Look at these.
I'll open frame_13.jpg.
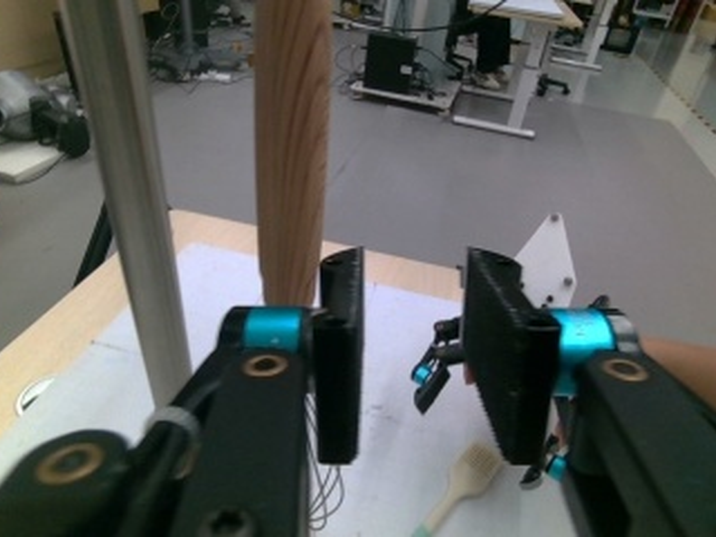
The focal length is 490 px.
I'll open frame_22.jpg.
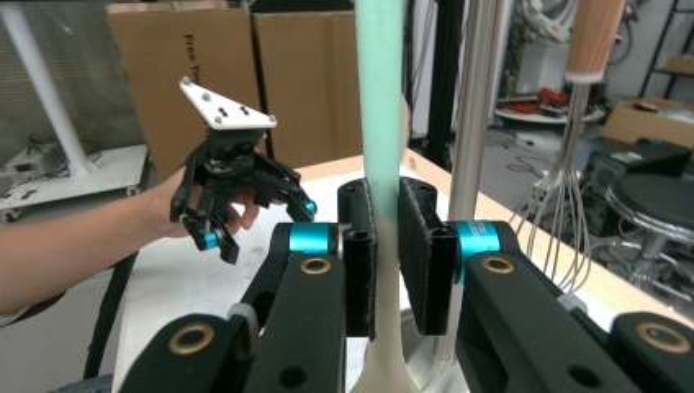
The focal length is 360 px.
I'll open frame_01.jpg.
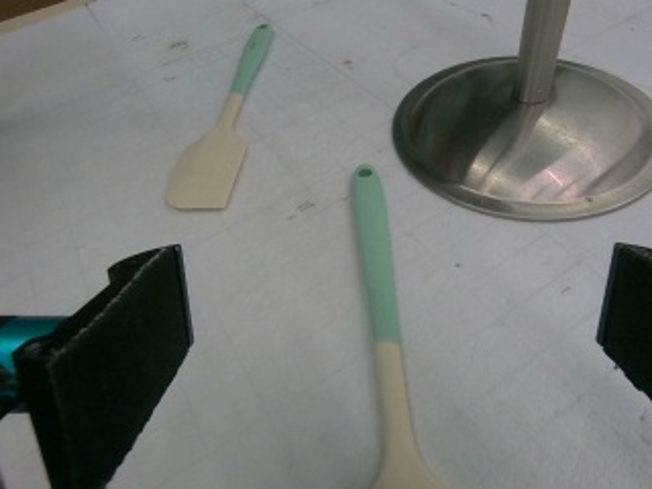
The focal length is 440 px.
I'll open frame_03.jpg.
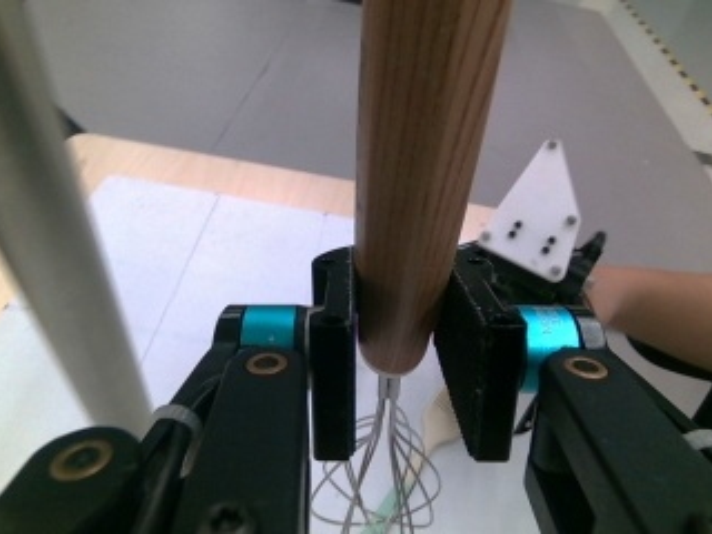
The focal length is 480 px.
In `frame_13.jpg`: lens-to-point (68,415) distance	1.4 ft
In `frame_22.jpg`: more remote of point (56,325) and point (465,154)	point (56,325)
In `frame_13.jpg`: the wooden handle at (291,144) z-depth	0.4 ft
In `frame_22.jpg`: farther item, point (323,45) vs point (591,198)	point (323,45)
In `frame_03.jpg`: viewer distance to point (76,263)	0.3 ft
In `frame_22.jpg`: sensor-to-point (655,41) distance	9.1 ft
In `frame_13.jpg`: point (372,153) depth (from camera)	8.2 ft
